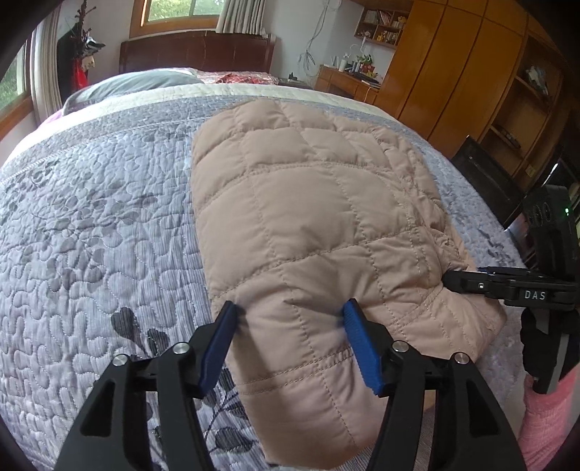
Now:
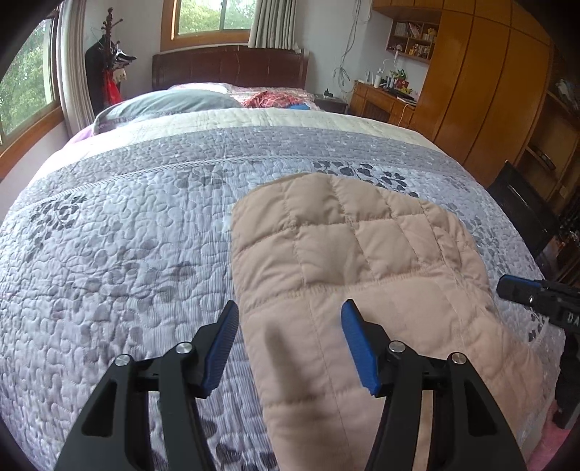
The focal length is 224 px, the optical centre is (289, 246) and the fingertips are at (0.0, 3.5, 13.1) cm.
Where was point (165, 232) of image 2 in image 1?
[132, 174]
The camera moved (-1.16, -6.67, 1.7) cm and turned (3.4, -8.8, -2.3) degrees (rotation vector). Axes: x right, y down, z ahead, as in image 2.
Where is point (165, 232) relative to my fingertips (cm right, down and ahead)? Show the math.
In image 1: (132, 174)
Lens distortion: too large to triangulate
Estimated depth ≈ 23.1 cm
Right of the camera ≈ -14.4 cm
Down from the camera ≈ -1.6 cm
Offset = (right, down, depth) - fingertips = (-14.4, -1.6, 23.1) - (0.0, 3.5, 13.1) = (-14.4, -5.1, 10.0) cm
Would the fingertips close on that exact spot? no
